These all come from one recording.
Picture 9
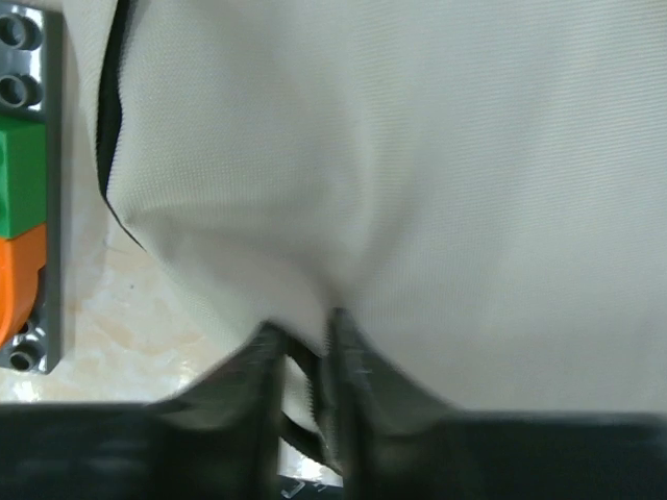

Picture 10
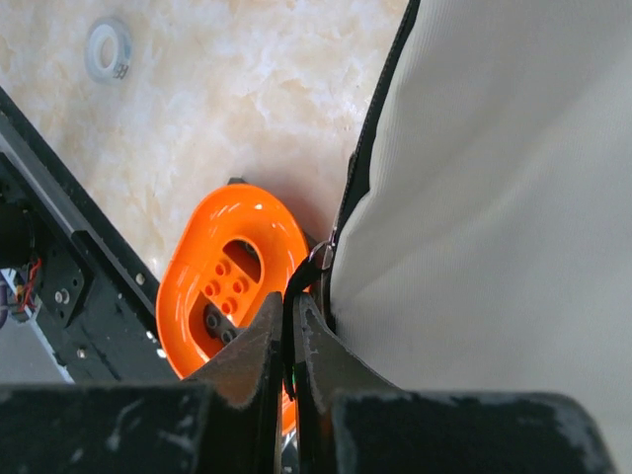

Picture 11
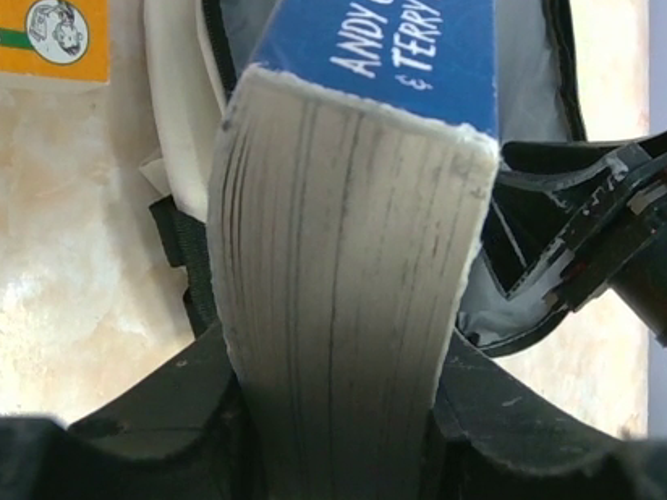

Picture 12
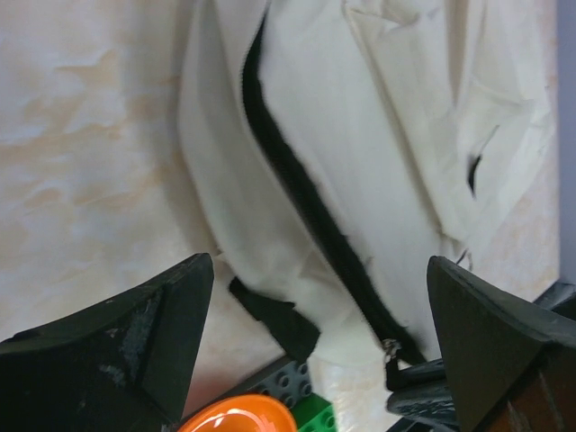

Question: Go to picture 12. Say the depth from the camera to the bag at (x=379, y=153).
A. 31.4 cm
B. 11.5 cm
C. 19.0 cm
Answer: A. 31.4 cm

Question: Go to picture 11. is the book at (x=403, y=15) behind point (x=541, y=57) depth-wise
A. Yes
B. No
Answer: B. No

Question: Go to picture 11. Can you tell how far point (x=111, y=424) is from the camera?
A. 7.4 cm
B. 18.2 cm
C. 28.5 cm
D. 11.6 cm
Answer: A. 7.4 cm

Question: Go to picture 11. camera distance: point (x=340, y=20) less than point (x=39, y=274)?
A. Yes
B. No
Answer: A. Yes

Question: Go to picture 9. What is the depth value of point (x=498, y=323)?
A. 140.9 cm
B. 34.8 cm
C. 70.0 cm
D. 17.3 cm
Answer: D. 17.3 cm

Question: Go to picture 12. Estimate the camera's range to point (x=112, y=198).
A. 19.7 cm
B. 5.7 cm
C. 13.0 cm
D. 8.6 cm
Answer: A. 19.7 cm

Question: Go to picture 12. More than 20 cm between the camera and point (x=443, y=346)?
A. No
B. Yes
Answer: A. No

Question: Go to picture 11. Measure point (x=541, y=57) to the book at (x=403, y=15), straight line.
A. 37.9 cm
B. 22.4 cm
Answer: A. 37.9 cm

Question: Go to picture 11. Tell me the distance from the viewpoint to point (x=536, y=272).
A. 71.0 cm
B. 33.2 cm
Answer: B. 33.2 cm

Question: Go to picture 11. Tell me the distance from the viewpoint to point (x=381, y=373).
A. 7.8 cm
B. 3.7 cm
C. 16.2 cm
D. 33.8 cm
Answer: A. 7.8 cm

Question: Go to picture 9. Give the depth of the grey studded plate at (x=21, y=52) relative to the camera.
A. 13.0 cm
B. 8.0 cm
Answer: A. 13.0 cm

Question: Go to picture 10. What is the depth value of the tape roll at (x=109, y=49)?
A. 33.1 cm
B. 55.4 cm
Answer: A. 33.1 cm

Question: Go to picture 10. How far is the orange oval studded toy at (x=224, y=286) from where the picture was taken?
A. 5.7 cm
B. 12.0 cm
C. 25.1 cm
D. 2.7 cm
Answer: C. 25.1 cm

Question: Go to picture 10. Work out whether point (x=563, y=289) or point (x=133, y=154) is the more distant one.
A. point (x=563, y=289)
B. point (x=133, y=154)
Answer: B. point (x=133, y=154)

